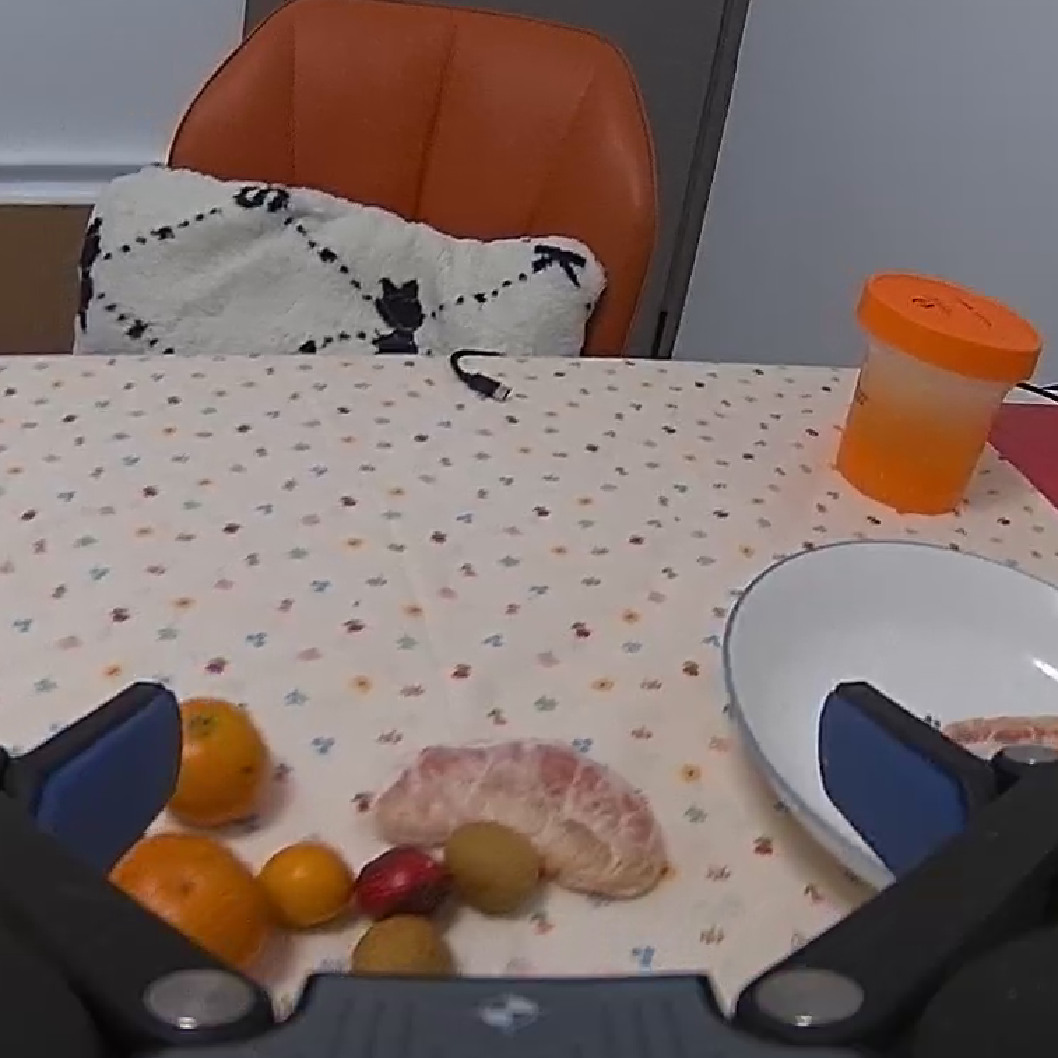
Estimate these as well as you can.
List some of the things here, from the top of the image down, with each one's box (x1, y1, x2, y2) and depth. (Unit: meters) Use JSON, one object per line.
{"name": "orange plastic container", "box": [836, 274, 1043, 513], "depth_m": 0.482}
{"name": "orange fruit", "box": [168, 699, 271, 826], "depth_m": 0.281}
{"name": "green-brown fruit", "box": [442, 822, 541, 915], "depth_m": 0.274}
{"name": "orange fruit", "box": [110, 833, 271, 969], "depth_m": 0.234}
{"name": "orange fruit", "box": [257, 841, 354, 929], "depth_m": 0.259}
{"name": "red date", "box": [354, 846, 451, 920], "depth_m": 0.263}
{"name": "green-brown fruit", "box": [349, 915, 456, 976], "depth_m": 0.244}

